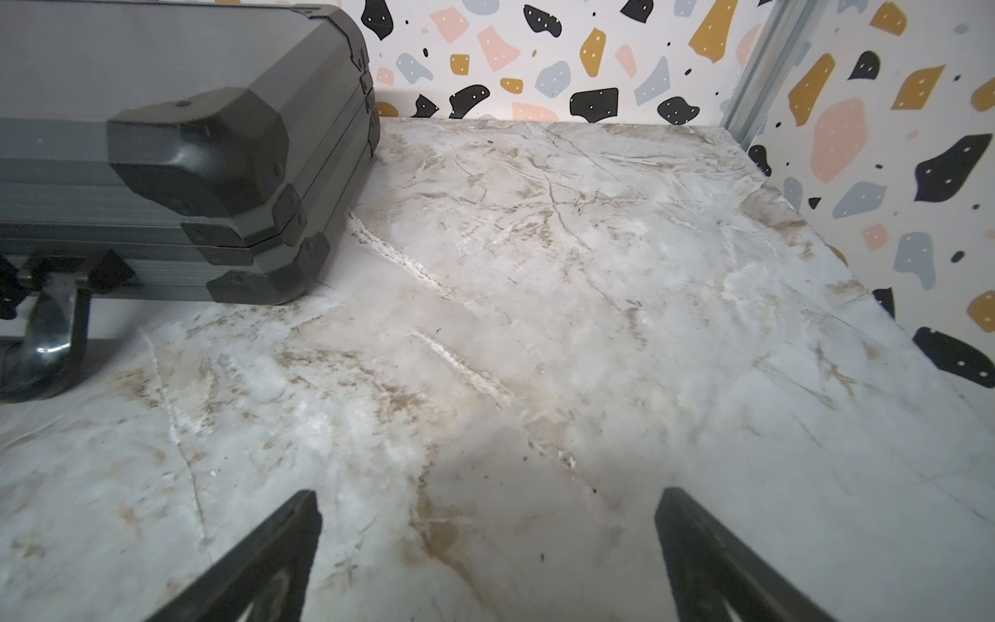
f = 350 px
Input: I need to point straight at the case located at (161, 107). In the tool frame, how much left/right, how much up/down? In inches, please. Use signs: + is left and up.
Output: [+5.7, +3.7]
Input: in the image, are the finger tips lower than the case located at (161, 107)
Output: yes
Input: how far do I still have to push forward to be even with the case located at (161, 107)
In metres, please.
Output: 0.109
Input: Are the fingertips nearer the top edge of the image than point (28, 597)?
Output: yes
